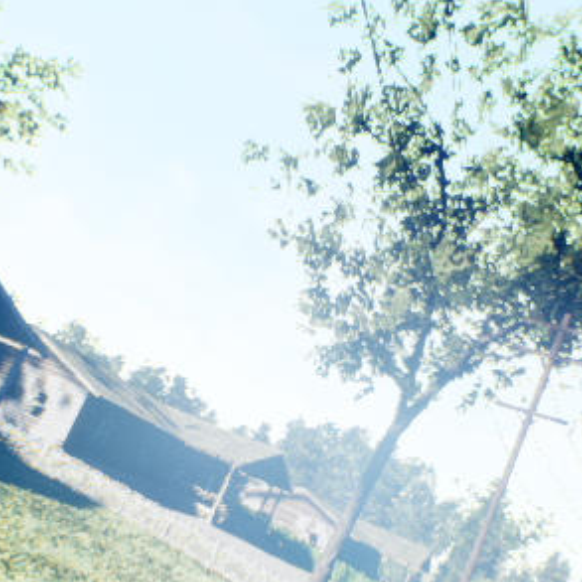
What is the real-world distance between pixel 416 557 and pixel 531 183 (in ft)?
164

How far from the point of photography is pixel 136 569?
19.0m

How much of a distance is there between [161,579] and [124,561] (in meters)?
1.36

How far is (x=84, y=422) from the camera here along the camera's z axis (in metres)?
34.8

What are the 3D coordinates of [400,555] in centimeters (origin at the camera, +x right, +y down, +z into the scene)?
(1097, 2660, 5899)

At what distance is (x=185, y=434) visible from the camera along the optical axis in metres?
43.8

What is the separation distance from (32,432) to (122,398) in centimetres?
528

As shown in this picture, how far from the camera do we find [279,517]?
54.2 meters

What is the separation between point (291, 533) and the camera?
166 feet

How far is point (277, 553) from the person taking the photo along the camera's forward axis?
4521 cm

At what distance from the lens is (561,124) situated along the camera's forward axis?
1743 centimetres

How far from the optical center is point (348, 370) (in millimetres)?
21958

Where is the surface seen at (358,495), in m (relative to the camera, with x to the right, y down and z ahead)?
(2.44, 7.43, 21.64)

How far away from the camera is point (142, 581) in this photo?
1802 cm

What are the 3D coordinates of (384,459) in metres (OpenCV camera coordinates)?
(3.41, 6.24, 22.10)
